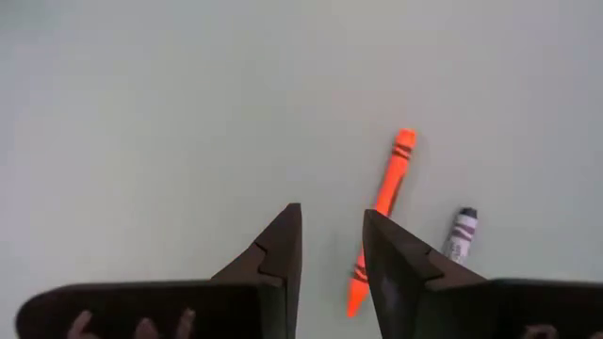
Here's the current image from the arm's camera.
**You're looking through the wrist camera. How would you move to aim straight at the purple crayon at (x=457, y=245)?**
Right by 6.3 centimetres, down by 3.0 centimetres.

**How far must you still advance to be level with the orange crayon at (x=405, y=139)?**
5.5 centimetres.

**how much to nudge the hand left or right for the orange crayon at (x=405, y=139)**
Right by 4.0 centimetres.

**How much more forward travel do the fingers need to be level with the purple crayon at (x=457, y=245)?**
3.0 centimetres.

